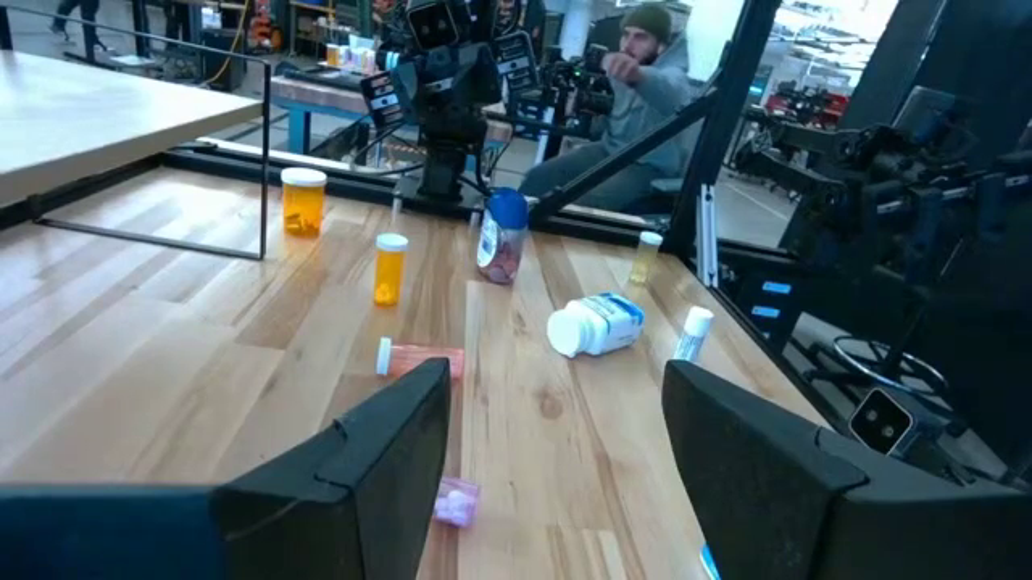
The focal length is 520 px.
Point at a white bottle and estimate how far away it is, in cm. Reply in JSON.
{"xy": [597, 327], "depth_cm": 45.5}
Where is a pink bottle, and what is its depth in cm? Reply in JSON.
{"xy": [399, 356], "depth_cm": 40.6}
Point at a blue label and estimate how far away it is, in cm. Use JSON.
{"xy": [771, 287], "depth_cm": 83.5}
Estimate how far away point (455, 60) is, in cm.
53.4
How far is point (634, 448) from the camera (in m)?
0.369
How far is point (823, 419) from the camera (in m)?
0.457
